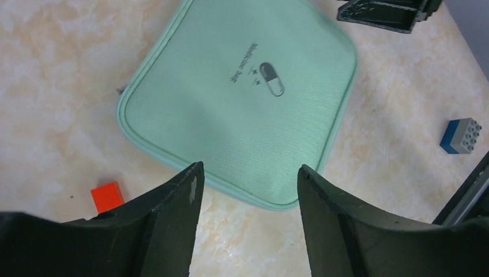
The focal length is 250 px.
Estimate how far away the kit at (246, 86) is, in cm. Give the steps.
True span: about 22.4 cm
Endpoints: (157, 42), (337, 132)
Span in the image = sqrt((337 - 157)^2 + (132 - 42)^2) = 201 px
Depth = focal length * true span / span in the image = 250 * 22.4 / 201 = 27.9 cm
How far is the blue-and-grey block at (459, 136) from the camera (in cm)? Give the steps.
True span: about 7.3 cm
Endpoints: (453, 153), (468, 118)
Span in the image = sqrt((468 - 453)^2 + (153 - 118)^2) = 38 px
Depth = focal length * true span / span in the image = 250 * 7.3 / 38 = 48.0 cm
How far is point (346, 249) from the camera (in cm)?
7.4
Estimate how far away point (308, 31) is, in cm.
29.9
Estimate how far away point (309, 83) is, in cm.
29.0
